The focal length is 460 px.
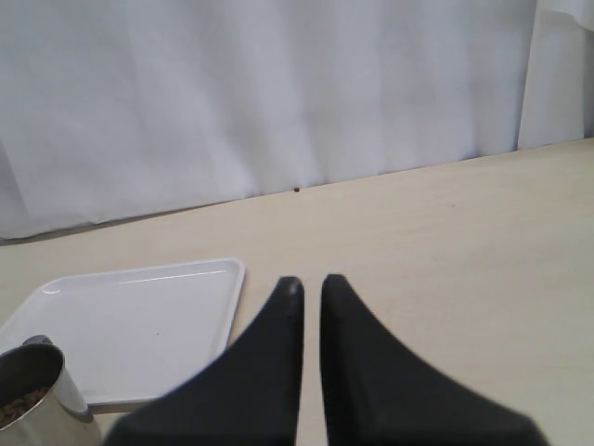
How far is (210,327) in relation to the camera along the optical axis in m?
0.451

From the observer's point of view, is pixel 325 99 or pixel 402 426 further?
pixel 325 99

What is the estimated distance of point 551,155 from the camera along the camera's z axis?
0.659 metres

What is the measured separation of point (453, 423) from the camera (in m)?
0.054

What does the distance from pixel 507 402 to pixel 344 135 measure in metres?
0.417

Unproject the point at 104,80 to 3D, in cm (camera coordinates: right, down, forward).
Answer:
(-24.8, -16.0, 59.7)

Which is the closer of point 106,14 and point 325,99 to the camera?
point 106,14

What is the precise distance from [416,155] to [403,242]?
0.206m

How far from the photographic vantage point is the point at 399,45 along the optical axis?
60.1 centimetres

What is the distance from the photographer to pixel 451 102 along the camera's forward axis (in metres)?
0.646

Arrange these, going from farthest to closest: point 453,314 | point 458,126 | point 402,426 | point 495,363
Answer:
1. point 458,126
2. point 453,314
3. point 495,363
4. point 402,426

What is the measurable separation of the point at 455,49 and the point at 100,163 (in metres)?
0.511

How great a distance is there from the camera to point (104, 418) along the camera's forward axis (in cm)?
37.6

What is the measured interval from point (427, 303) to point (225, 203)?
36.4 cm

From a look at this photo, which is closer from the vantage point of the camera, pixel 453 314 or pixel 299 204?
pixel 453 314

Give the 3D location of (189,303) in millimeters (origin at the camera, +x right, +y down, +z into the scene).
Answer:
(-113, 106, 489)

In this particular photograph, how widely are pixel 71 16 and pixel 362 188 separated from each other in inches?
17.16

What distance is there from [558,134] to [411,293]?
408 millimetres

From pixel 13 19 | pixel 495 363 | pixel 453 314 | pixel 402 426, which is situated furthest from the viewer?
pixel 13 19

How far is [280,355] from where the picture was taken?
7.7cm

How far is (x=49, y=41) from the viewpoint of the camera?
1.869 ft

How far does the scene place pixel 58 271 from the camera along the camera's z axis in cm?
60.1

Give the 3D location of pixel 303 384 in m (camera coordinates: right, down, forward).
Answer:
(0.006, 0.145, 0.371)
